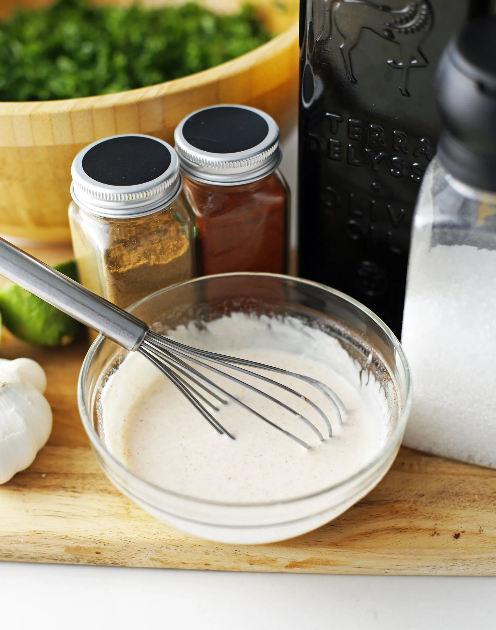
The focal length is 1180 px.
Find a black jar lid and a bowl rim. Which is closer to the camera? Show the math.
Black jar lid: pixel (126, 176), depth ≈ 47.5 cm
Bowl rim: pixel (266, 503), depth ≈ 41.6 cm
Compare the depths: 41.6 < 47.5
Closer to the camera: bowl rim
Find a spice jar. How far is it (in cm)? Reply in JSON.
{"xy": [129, 218], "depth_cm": 47.5}
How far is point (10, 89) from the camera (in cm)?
60.2
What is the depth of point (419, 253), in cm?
45.2
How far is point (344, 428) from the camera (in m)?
0.485
